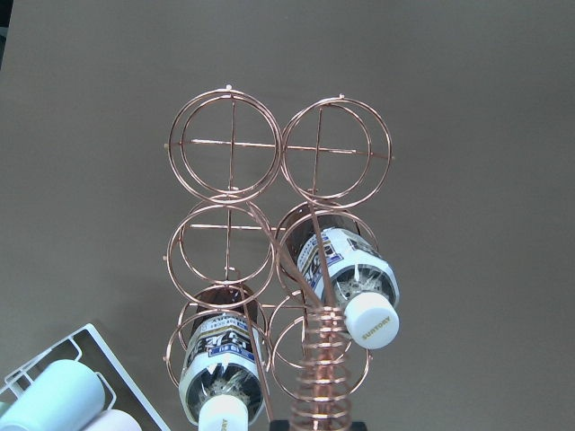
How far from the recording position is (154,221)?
539mm

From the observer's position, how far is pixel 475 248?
563mm

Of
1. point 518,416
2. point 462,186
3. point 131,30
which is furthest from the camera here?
point 518,416

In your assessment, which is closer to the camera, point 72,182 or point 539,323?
point 72,182

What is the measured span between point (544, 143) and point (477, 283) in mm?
204

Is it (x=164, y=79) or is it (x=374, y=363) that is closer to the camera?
(x=164, y=79)

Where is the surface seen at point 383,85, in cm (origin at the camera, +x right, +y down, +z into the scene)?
(12.1, -16.8, 53.1)

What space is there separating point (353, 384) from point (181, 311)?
0.842 ft

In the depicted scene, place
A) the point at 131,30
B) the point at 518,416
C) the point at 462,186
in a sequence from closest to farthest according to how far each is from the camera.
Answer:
the point at 131,30 < the point at 462,186 < the point at 518,416

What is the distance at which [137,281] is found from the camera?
21.56 inches

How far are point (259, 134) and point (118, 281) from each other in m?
0.266

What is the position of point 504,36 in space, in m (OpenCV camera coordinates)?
(0.275, -0.231, 0.528)

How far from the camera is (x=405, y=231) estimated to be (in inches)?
21.87

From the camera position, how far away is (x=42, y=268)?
0.539m

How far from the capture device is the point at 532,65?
1.752ft

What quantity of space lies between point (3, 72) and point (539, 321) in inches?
30.35

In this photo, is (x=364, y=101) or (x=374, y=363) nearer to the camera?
(x=364, y=101)

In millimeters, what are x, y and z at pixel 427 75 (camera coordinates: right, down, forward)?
(177, -181, 531)

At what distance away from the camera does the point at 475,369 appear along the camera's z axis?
0.586 m

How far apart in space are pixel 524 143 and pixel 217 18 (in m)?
0.424

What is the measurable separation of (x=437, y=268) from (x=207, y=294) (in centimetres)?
30.5

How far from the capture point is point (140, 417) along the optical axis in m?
0.570

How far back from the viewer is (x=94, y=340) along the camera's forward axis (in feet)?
1.813
